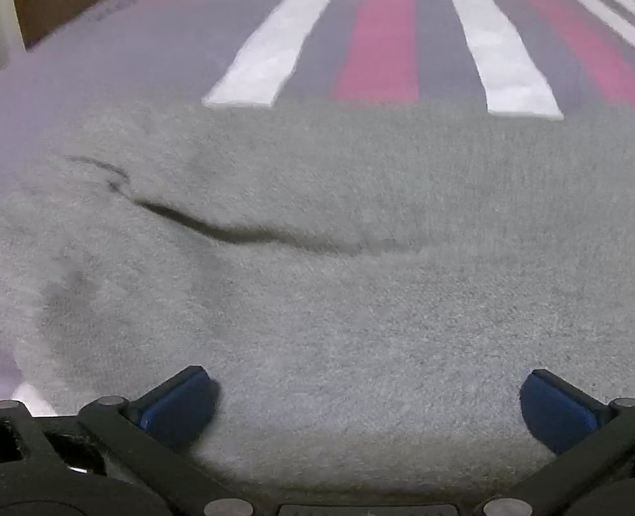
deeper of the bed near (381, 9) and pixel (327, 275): The bed near (381, 9)
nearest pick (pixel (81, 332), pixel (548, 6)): Pixel (81, 332)
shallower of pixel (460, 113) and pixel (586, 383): Pixel (586, 383)
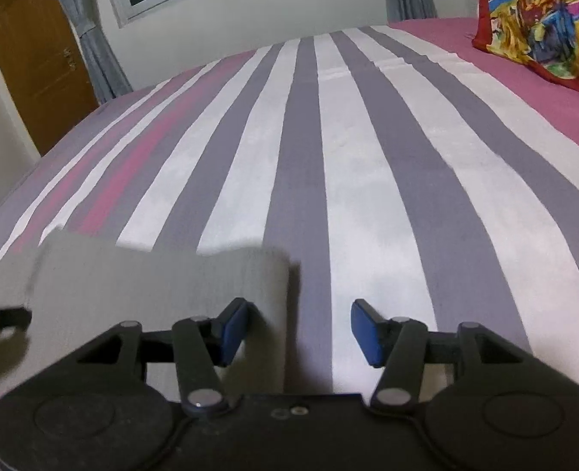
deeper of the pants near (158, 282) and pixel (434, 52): Pixel (434, 52)
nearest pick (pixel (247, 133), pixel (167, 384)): Pixel (167, 384)
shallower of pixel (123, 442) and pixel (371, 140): Pixel (123, 442)
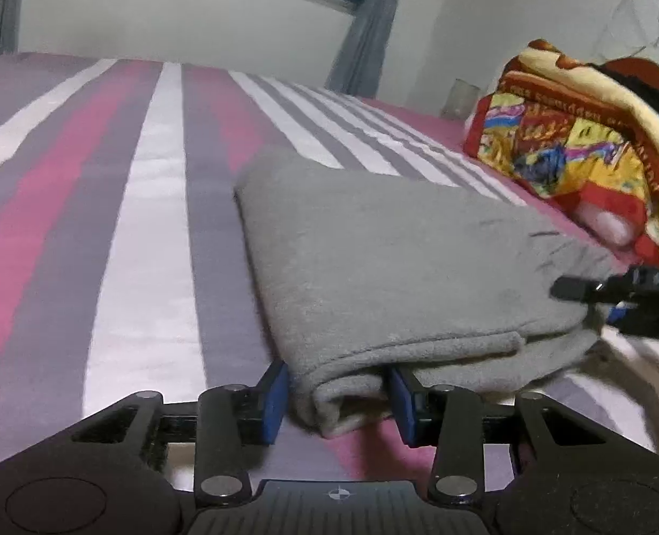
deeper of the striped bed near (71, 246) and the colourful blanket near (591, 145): The colourful blanket
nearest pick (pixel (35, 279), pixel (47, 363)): Pixel (47, 363)
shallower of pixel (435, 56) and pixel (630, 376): Pixel (630, 376)
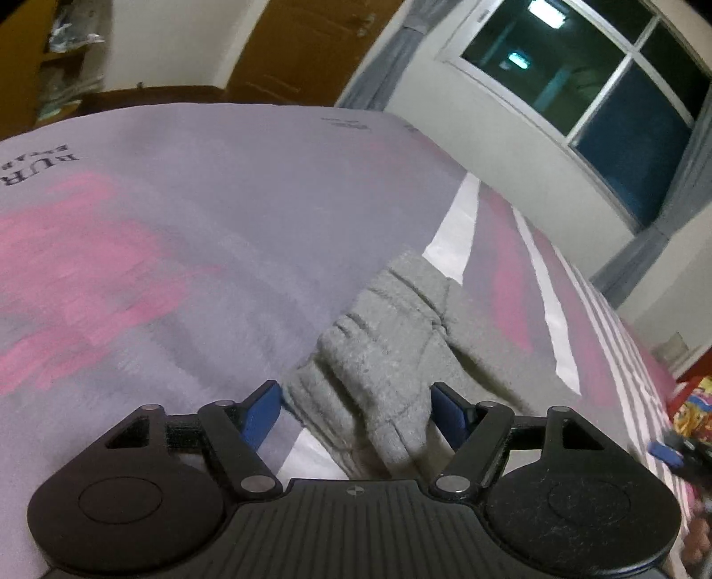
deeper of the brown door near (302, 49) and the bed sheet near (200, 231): The brown door
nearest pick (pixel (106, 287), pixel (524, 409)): Pixel (106, 287)
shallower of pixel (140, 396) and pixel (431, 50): Pixel (140, 396)
